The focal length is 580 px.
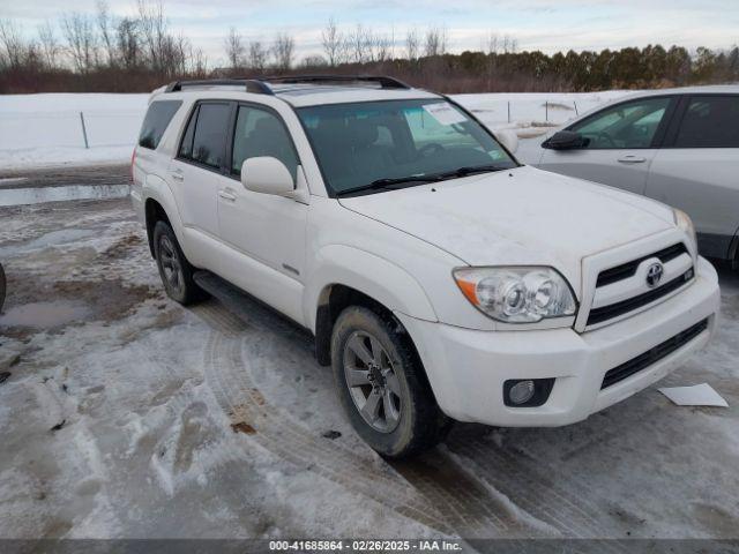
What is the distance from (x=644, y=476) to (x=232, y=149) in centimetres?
312

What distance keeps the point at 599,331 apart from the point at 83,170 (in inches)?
608

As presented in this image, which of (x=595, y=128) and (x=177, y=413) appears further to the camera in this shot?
(x=595, y=128)

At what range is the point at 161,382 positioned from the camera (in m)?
3.80

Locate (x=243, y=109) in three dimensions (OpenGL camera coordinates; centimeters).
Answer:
(-86, 114, -394)

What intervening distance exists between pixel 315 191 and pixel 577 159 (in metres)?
3.43

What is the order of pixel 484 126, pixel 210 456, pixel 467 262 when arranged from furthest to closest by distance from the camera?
pixel 484 126 → pixel 210 456 → pixel 467 262

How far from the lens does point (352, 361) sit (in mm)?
3021

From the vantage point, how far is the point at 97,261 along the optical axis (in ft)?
21.3

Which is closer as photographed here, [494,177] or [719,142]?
[494,177]

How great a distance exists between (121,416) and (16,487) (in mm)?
673

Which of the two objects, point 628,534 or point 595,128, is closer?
point 628,534

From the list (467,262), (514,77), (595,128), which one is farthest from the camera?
(514,77)

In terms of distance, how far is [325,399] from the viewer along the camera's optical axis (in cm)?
354

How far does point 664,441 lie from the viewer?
3016 millimetres

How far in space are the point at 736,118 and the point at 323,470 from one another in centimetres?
429

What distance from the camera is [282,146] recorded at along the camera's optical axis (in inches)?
138

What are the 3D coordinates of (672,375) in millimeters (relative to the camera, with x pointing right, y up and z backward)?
(1920, -625, -3672)

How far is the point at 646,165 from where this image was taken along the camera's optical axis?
5.04 m

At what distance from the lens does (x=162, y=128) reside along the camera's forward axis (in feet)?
16.6

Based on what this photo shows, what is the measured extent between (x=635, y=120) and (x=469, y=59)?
56.9 m

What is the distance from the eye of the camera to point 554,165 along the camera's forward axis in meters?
5.75

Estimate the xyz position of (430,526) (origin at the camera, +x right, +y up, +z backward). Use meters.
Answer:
(0.26, -1.08, -2.51)
